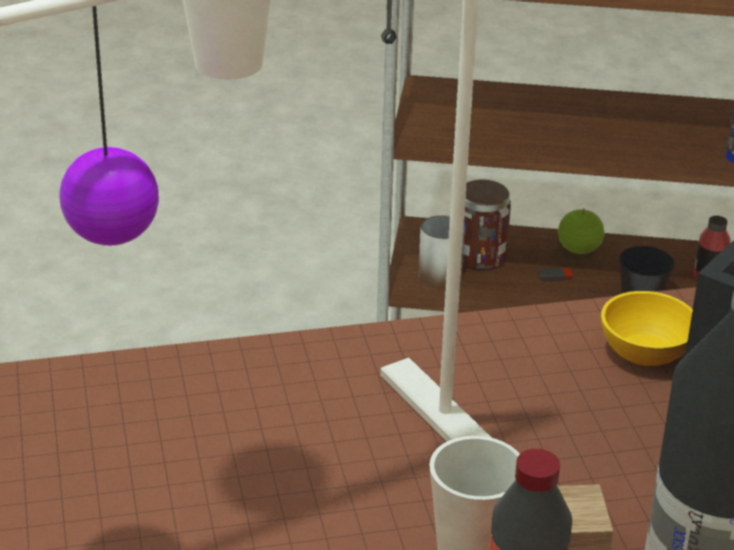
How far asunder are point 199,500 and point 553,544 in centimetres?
32.7

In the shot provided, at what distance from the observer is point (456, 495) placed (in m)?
1.179

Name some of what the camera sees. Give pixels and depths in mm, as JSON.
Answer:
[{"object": "ball", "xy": [109, 196], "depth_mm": 1061}, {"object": "cup", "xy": [471, 477], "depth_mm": 1247}]

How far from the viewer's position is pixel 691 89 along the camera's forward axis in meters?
3.822

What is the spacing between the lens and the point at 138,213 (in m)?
1.072

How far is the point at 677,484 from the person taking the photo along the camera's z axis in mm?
1082

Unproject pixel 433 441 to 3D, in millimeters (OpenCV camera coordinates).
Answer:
(56, 141, 1373)

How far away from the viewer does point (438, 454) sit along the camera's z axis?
1.216m

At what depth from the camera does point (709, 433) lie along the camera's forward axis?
41.00 inches

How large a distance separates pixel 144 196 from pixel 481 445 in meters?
0.337

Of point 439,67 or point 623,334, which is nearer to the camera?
point 623,334

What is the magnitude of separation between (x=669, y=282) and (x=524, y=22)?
5.285 ft

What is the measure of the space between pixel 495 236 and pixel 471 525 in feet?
4.765

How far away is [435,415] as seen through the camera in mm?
1382

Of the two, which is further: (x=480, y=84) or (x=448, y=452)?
(x=480, y=84)

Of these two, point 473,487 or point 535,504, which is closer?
point 535,504

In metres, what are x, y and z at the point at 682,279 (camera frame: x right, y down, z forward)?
(0.515, 0.007, 2.647)

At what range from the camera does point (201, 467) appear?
1338 mm
